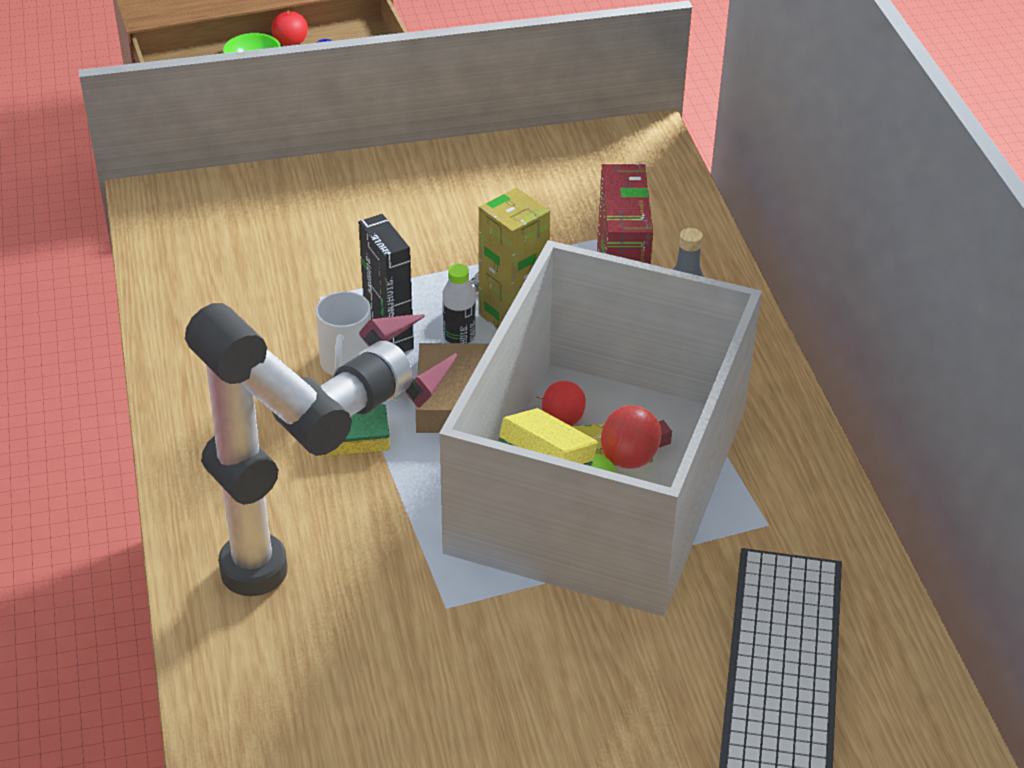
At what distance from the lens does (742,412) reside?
97.32 inches

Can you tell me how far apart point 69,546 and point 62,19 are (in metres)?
1.958

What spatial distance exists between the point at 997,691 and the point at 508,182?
113.1 cm

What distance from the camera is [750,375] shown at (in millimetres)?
2546

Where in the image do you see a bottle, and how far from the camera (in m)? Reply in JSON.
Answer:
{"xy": [458, 306], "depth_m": 2.514}

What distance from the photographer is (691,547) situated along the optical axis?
2.303 meters

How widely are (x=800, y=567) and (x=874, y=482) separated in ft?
1.292

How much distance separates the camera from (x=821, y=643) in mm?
2169

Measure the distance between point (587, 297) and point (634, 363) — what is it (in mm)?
124

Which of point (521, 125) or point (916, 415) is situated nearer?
point (916, 415)

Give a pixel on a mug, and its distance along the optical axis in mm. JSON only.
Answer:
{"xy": [341, 328], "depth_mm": 2468}

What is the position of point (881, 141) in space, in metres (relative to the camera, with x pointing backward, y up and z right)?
(-2.393, 0.329, 0.501)

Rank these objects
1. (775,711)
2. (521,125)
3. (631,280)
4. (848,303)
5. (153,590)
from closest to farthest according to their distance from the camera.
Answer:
(775,711)
(153,590)
(631,280)
(848,303)
(521,125)

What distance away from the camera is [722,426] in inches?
90.59

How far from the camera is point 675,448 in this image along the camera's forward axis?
7.977 feet

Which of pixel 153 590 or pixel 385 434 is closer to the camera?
pixel 153 590

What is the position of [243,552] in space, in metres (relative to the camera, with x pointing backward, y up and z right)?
(-2.202, -0.210, -0.335)

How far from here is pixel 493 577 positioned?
7.423 ft

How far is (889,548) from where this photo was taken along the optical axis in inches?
90.79
